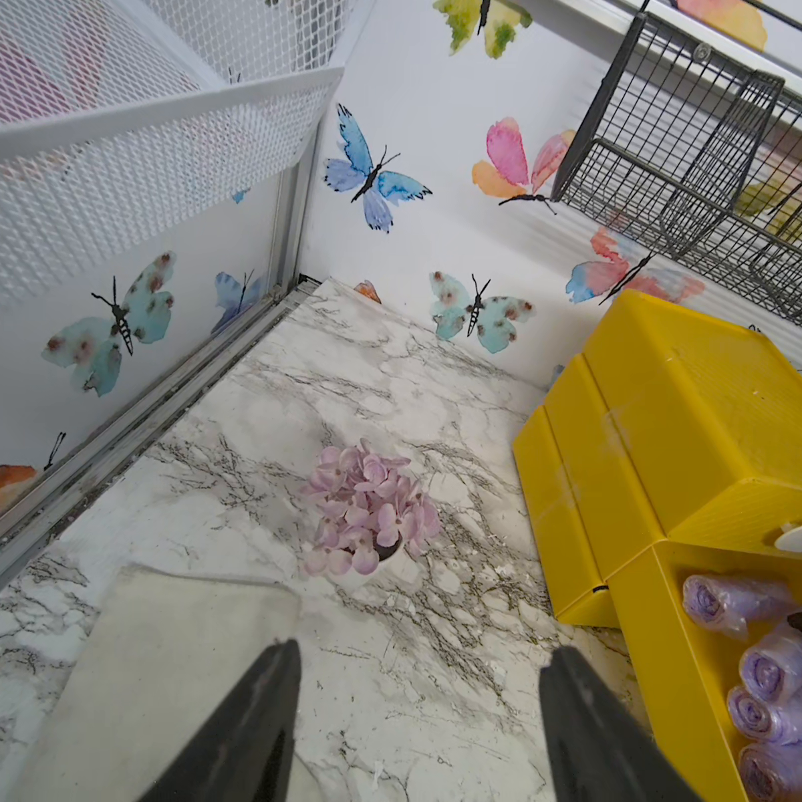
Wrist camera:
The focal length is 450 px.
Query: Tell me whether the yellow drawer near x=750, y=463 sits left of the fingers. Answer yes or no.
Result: No
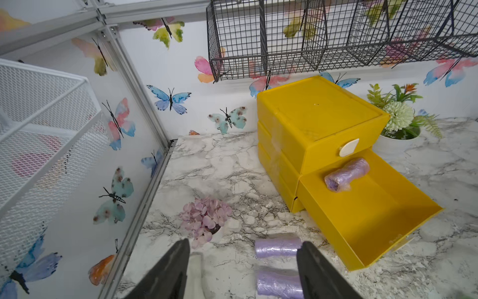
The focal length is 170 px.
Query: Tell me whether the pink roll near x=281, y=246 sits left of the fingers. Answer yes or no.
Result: No
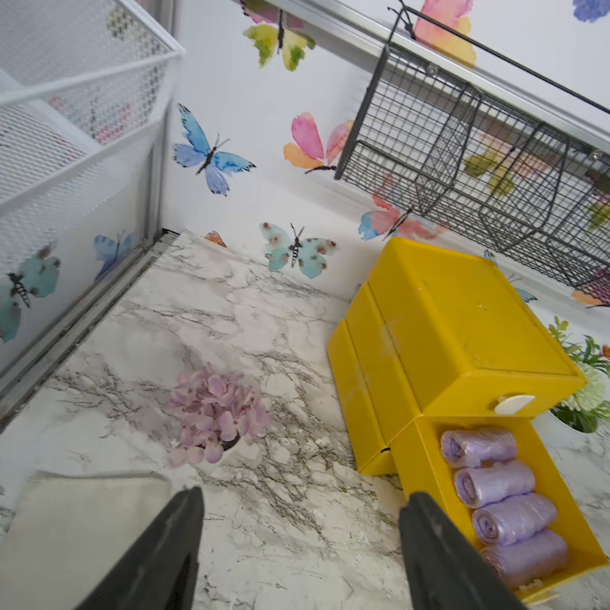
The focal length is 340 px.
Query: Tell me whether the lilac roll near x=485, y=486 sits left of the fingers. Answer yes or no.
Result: No
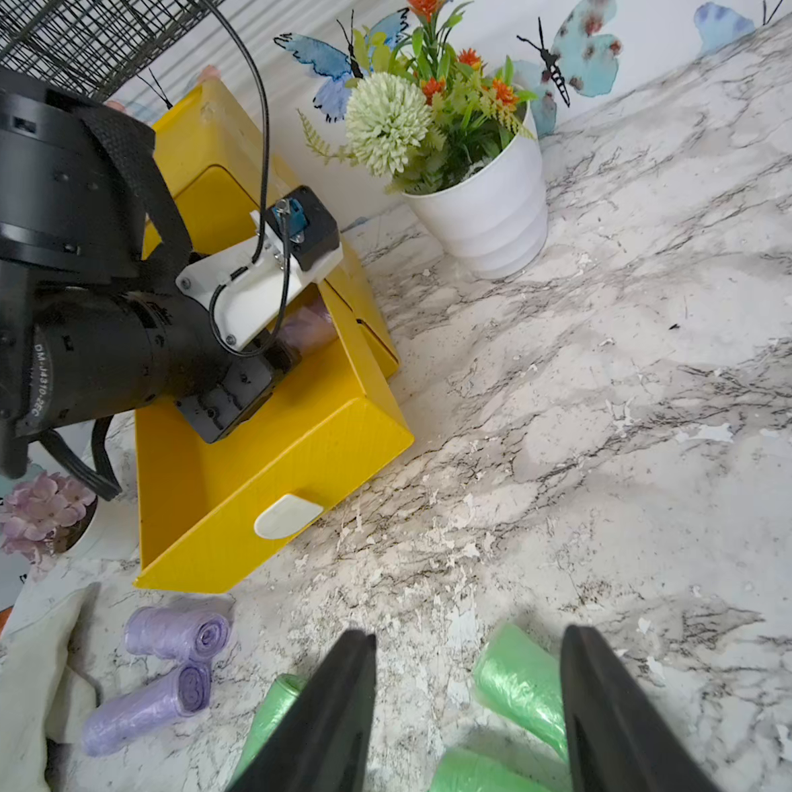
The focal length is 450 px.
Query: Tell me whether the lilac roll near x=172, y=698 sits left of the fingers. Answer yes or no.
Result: Yes
